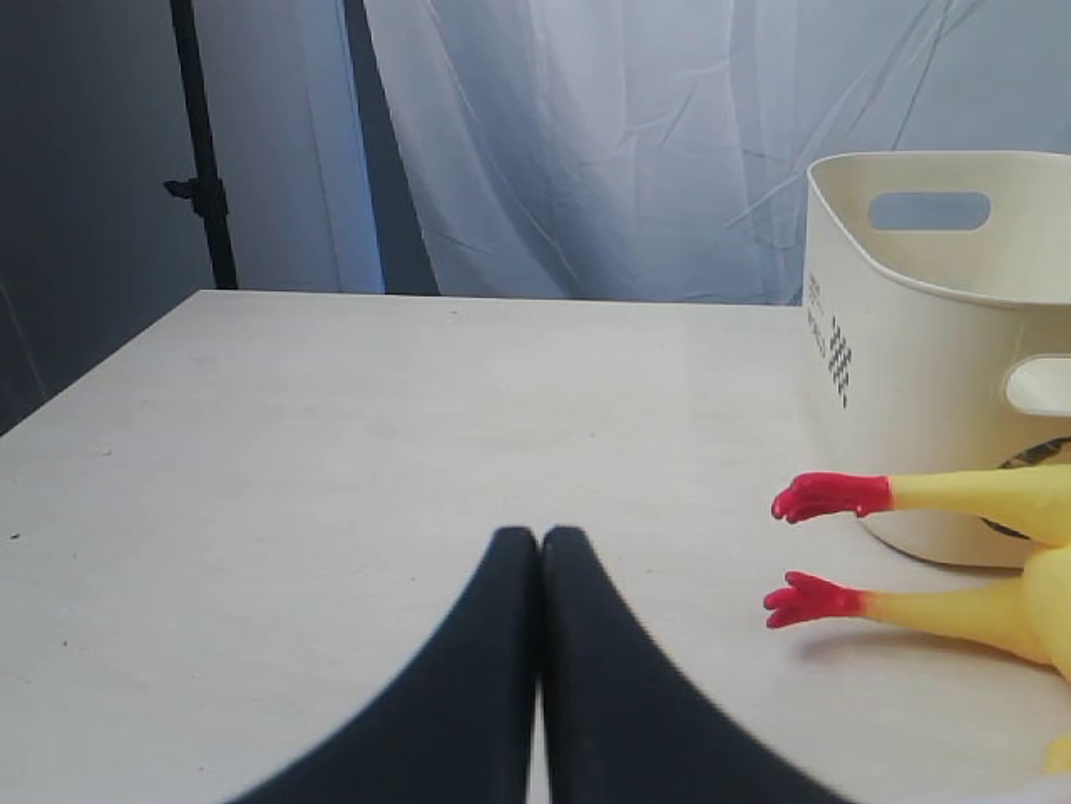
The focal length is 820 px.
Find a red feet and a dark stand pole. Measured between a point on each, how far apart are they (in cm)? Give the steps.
Red feet: at (809, 598), depth ≈ 34.5 cm
Dark stand pole: at (206, 191), depth ≈ 80.6 cm
Difference across the image ≈ 50.6 cm
Depth difference = 80.6 - 34.5 = 46.1 cm
Distance = √(difference across the image² + depth difference²) = √(50.6² + 46.1²) = 68.5 cm
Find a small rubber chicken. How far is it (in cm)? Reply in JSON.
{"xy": [1021, 615], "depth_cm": 32.9}
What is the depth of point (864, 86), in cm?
71.3
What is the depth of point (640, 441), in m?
0.505
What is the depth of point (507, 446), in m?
0.505
